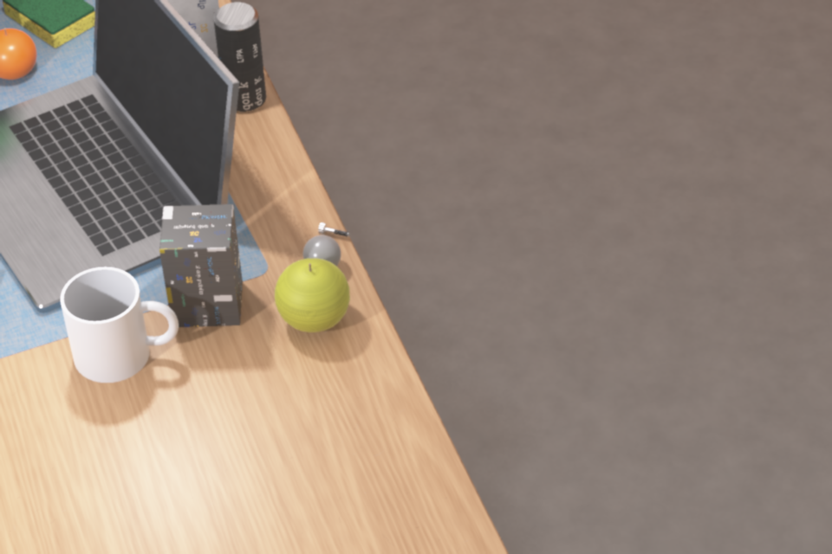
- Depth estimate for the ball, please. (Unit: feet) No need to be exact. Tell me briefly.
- Estimated at 7 ft.
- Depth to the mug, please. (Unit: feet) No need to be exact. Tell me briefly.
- About 6 ft from the camera.
